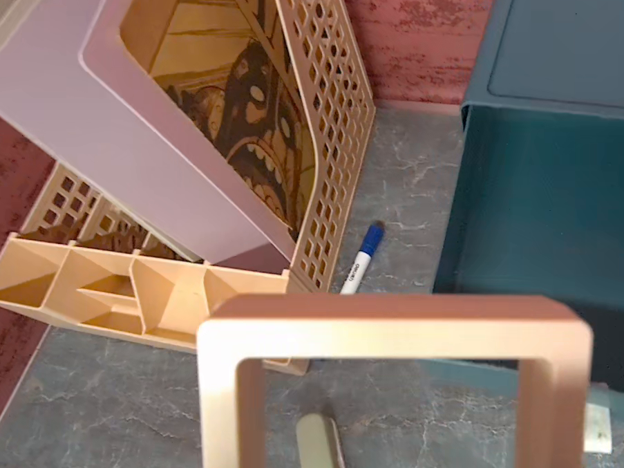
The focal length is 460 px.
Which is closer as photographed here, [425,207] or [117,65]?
[117,65]

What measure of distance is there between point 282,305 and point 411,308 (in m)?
0.02

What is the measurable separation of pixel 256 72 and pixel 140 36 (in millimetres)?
123

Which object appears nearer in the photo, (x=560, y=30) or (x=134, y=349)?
(x=560, y=30)

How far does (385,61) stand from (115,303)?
1.310 ft

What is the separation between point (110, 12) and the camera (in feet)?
0.90

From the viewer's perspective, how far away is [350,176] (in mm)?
544

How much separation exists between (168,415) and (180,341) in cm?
8.1

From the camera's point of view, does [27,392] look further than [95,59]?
Yes

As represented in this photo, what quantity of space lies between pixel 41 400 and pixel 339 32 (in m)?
0.50

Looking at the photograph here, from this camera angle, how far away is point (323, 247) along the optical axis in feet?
1.61

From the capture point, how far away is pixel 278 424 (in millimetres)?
459

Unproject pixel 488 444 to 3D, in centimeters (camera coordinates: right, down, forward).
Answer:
(15.6, 17.3, 38.0)

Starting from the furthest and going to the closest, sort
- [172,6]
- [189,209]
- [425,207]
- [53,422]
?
[53,422]
[425,207]
[189,209]
[172,6]

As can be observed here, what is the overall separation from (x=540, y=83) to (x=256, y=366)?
0.25 meters

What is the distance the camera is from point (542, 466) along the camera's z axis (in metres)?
0.07

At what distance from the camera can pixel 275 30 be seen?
431mm

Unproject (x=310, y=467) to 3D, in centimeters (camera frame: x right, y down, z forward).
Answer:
(0.1, 18.6, 39.1)

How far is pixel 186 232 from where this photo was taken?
1.345 feet

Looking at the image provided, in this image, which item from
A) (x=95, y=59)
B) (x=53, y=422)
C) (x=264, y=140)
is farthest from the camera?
(x=53, y=422)

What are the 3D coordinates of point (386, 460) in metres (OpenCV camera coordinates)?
(0.069, 0.192, 0.406)

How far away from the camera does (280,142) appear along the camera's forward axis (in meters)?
0.43

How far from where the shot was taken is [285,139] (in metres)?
0.44
